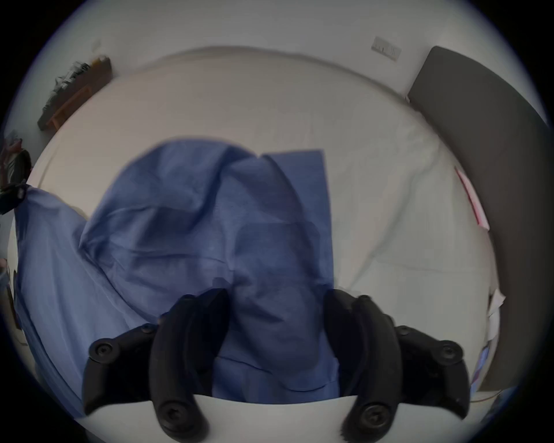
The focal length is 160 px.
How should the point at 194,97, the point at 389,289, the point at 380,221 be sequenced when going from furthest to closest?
the point at 194,97 > the point at 380,221 > the point at 389,289

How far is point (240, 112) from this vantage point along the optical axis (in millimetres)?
170

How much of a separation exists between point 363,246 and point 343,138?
13.7 cm

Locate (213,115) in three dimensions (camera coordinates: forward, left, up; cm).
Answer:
(16.1, 7.7, 12.8)

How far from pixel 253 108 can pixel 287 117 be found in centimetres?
4.7

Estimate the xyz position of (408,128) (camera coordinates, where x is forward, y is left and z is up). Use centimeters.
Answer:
(27.5, -32.6, 23.2)

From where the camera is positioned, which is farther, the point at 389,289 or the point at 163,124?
the point at 163,124

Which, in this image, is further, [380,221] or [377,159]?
[377,159]

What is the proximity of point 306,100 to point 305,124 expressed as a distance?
8.4cm

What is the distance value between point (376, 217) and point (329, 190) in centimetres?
5.1

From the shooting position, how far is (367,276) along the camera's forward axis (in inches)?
4.21

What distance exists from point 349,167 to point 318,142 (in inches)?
1.73

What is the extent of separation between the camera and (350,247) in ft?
0.376

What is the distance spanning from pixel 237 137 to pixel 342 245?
0.139 meters

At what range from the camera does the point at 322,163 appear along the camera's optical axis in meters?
0.148

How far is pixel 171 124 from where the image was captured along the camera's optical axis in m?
0.148

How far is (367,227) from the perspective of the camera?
124 mm

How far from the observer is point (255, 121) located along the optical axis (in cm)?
16.3

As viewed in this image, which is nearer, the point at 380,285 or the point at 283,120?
the point at 380,285

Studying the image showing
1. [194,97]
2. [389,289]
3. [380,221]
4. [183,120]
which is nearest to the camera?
[389,289]

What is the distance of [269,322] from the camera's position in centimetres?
8.9

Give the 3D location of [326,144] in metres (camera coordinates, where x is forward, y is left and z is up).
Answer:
(0.163, -0.054, 0.085)

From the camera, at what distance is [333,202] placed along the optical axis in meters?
0.130
